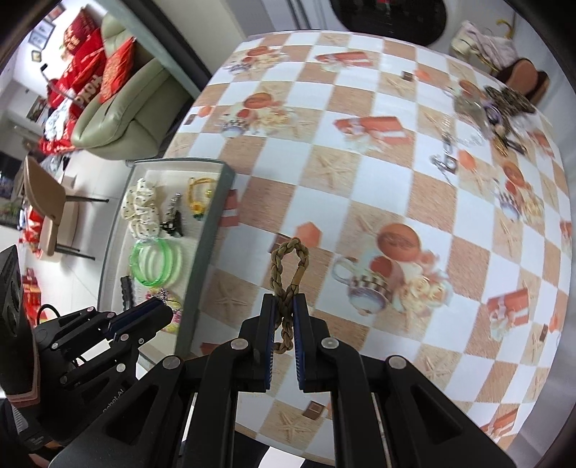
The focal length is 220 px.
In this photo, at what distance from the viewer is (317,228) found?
0.248 m

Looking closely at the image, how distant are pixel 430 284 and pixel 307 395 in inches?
7.43

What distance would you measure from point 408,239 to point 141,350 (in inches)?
15.27

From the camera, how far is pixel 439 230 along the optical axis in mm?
208

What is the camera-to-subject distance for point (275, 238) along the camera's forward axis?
259 millimetres

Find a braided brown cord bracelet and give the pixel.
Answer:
(290, 263)

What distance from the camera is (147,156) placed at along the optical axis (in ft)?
3.167

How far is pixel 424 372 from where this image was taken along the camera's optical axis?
18.5cm

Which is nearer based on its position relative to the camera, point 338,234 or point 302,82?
point 338,234

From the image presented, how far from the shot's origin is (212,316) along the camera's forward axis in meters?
0.265

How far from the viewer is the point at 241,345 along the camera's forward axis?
0.078 metres

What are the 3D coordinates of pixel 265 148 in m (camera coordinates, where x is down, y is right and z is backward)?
(-0.134, -0.023, -0.284)

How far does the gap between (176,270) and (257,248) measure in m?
0.124

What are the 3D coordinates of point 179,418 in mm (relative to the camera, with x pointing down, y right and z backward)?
(58, -34, -51)

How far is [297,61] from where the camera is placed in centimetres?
30.2

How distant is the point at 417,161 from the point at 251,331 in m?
0.267

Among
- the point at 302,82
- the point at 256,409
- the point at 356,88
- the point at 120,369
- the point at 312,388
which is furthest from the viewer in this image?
the point at 302,82

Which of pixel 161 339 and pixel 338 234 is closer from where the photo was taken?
pixel 338 234
